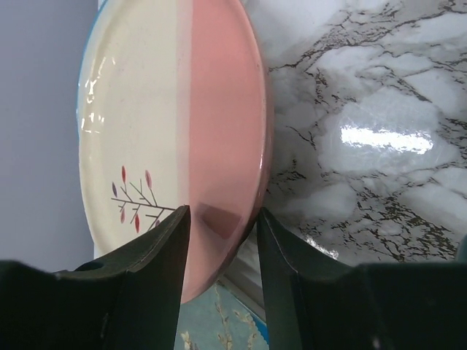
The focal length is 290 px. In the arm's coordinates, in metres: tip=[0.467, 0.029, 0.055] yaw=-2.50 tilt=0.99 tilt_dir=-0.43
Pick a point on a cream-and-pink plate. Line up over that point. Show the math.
Cream-and-pink plate: pixel (174, 111)
Going straight down, the gripper lands at: (229, 213)
Error right in the picture ≈ -0.069 m
Error up in the picture ≈ 0.065 m
Picture right, in the arm's axes = (cos(yaw), sin(yaw)) = (cos(-2.50), sin(-2.50)) = (-0.801, -0.598)
Picture up, in the arm's axes = (-sin(yaw), cos(yaw)) = (0.598, -0.801)
Move = error right · picture right + error up · picture up = -0.069 · (-0.801, -0.598) + 0.065 · (0.598, -0.801) = (0.094, -0.011) m
Goal = tip + move = (0.467, 0.029) + (0.094, -0.011) = (0.561, 0.018) m
Length of the move = √(0.094² + (-0.011)²) = 0.095 m
Lined up already (within 0.02 m)? 0.095 ≥ 0.02, so no
